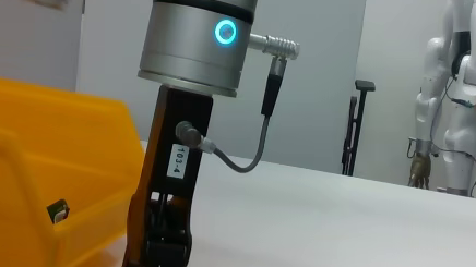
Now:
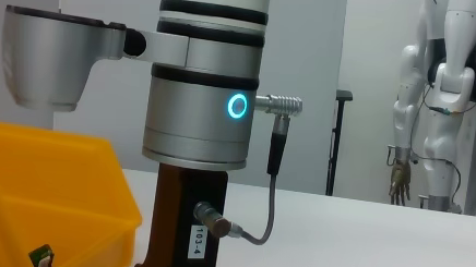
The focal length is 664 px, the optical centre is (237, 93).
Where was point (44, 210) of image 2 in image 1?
[61, 168]
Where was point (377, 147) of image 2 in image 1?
[398, 141]
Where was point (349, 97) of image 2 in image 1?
[372, 87]
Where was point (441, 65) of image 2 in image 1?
[465, 58]
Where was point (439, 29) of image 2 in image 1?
[465, 22]
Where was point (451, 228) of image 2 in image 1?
[461, 209]
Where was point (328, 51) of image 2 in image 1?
[347, 33]
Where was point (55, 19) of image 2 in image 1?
moved
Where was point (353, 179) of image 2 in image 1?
[372, 172]
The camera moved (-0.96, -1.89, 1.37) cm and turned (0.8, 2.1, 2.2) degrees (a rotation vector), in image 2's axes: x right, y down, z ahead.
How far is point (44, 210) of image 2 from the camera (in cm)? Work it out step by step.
Match in image 1: (61, 168)
Lens distortion: small
Without the rotation = (61, 168) rotated by (-0.8, -2.1, -2.2) degrees = (38, 185)
Shift in y = 185 − 210 = -25 px
Pixels from centre = 185 − 93 = 92 px
Depth = (focal length × move down − pixels from centre × move ahead) ÷ shift = (664 × (-1.89) − 92 × 1.37) ÷ (-25) = (-1254.96 − 126.04) ÷ (-25) = -1381 ÷ (-25) = 55.2 cm
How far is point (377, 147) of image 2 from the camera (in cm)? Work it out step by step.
Match in image 1: (398, 141)
Lens distortion: small
Without the rotation = (398, 141) rotated by (-0.8, -2.1, -2.2) degrees = (374, 144)
Shift in x = 374 − 377 = -3 px, too small to triangulate
Depth ≈ 257.6 cm
